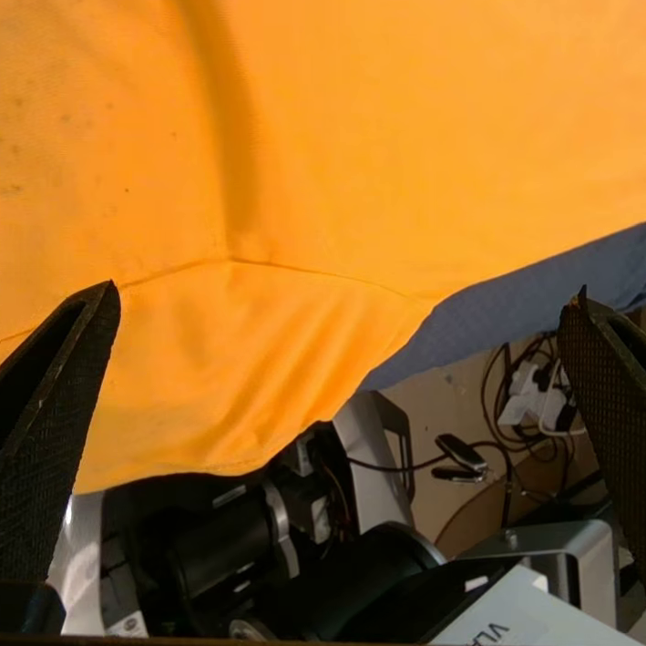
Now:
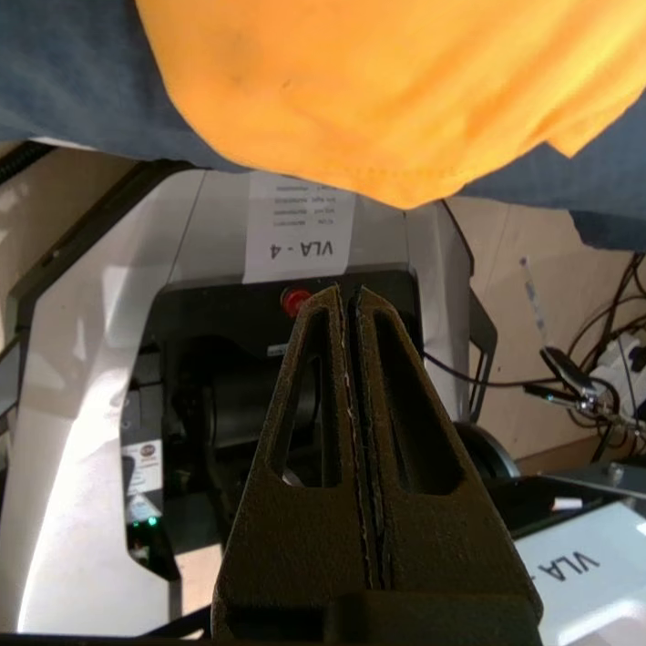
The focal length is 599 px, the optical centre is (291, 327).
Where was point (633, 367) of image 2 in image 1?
[540, 389]
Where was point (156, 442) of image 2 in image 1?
[136, 614]
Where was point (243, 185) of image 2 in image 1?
hidden
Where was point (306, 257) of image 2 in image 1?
hidden
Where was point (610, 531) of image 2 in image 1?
[513, 595]
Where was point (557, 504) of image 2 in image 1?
[467, 586]
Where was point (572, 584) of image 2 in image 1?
out of view
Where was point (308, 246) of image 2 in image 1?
hidden
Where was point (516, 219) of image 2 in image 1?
hidden
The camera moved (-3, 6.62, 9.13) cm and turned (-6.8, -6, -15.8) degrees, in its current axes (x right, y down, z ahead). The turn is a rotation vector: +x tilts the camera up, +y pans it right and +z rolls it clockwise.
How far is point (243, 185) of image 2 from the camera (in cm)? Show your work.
Match in image 1: hidden, so can't triangulate
Estimated depth ≈ 46.6 cm
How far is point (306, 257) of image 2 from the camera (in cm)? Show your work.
Match in image 1: hidden, so can't triangulate
Estimated depth ≈ 51.7 cm
